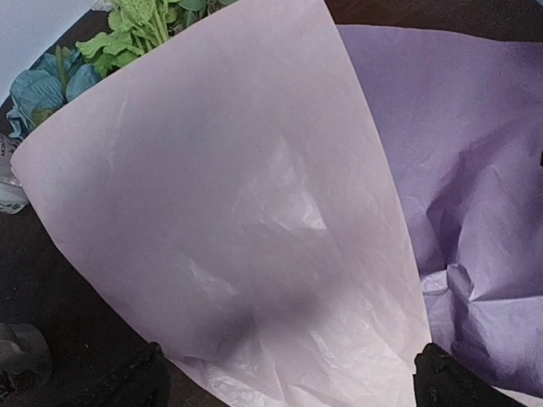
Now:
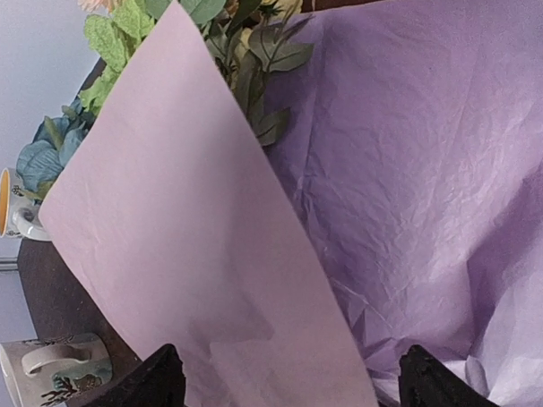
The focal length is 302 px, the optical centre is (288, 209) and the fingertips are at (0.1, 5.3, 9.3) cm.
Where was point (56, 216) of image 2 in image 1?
[52, 142]
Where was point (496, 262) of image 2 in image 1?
[451, 202]
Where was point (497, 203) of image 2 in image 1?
[442, 168]
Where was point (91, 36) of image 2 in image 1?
out of view
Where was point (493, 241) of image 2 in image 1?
[444, 193]
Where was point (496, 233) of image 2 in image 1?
[445, 188]
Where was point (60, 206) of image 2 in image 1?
[66, 128]
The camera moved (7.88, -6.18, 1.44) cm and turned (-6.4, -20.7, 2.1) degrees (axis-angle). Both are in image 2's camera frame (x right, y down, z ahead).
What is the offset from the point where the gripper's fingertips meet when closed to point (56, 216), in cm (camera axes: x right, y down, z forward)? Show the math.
Match in image 1: (52, 142)
Lens distortion: large, but it mostly cancels out here
With the camera's turn undone = (52, 142) rotated by (6.4, 20.7, -2.1) degrees = (188, 126)
Disparity in x = 188 - 56 = 132 px
Pixels from centre = 188 - 288 = -100 px
Depth = (focal length * move right - pixels from centre * move ahead) / disparity = (302 * 7.88 - (-100) * 1.44) / 132 = (2379.76 - (-144)) / 132 = 2523.76 / 132 = 19.1 cm
Right of the camera: about -18.4 cm
Down from the camera: about 0.5 cm
From the fingertips = (right, down, depth) - fingertips = (-18.4, 0.5, 19.1) - (0.1, 5.3, 9.3) = (-18.5, -4.8, 9.8) cm
Would closing now pinch that exact spot? no
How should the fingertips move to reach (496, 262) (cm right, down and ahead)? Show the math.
Match in image 1: (451, 202)
Lens distortion: large, but it mostly cancels out here
With the camera's turn undone = (451, 202) rotated by (6.4, 20.7, -2.1) degrees = (639, 149)
Disparity in x = 639 - 496 = 143 px
Pixels from centre = 639 - 288 = 351 px
Depth = (focal length * move right - pixels from centre * move ahead) / disparity = (302 * 7.88 - 351 * 1.44) / 143 = (2379.76 - 505.44) / 143 = 1874.32 / 143 = 13.1 cm
Right of the camera: about 11.0 cm
Down from the camera: about 2.8 cm
From the fingertips = (right, down, depth) - fingertips = (11.0, 2.8, 13.1) - (0.1, 5.3, 9.3) = (10.9, -2.5, 3.8) cm
Would closing now pinch that exact spot? no
